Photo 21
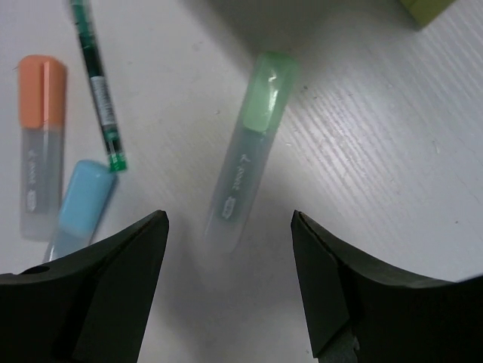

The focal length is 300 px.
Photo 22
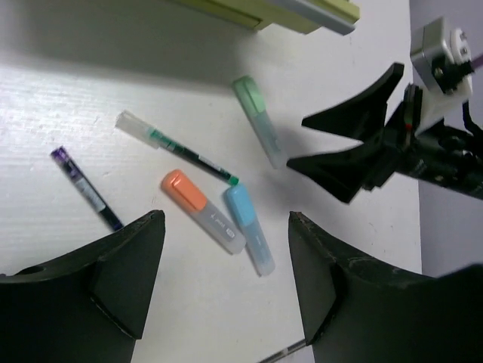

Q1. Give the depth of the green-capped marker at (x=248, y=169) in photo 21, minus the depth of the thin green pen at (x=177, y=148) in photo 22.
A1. -12.0 cm

